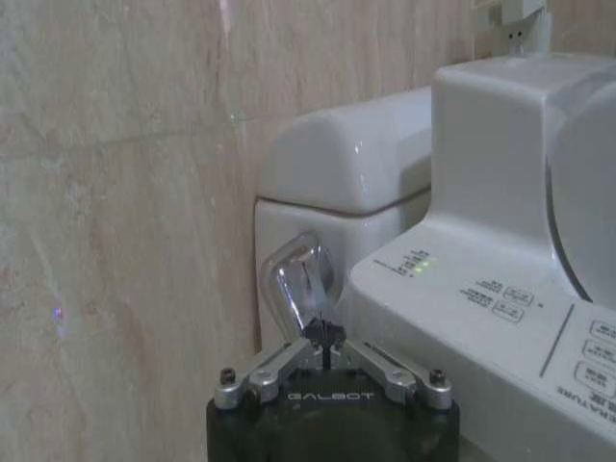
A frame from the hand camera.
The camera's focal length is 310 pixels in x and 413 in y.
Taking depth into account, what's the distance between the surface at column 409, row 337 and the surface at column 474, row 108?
about 5.0 inches

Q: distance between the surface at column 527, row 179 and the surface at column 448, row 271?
about 2.7 inches

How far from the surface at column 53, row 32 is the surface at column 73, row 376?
about 7.6 inches

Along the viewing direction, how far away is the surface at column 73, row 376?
about 9.8 inches

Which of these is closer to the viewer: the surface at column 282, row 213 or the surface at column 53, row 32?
the surface at column 53, row 32

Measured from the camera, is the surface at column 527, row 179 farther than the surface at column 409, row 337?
yes

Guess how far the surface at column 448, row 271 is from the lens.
about 7.7 inches

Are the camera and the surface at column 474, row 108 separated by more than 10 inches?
no

